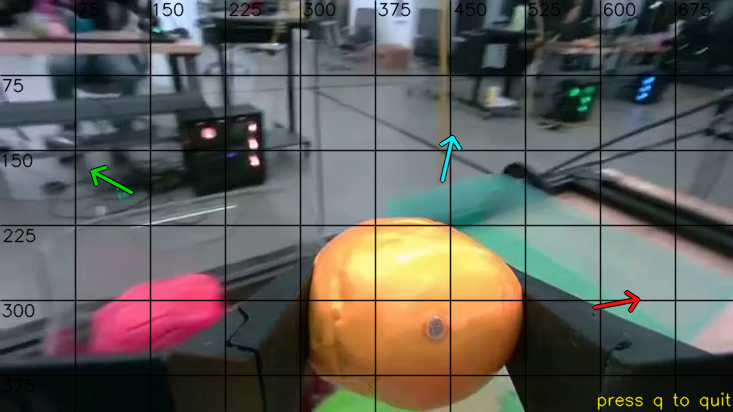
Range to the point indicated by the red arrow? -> 36.9 cm
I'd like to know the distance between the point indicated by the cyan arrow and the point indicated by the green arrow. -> 305.0 cm
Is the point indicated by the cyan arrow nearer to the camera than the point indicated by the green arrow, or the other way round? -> The point indicated by the green arrow
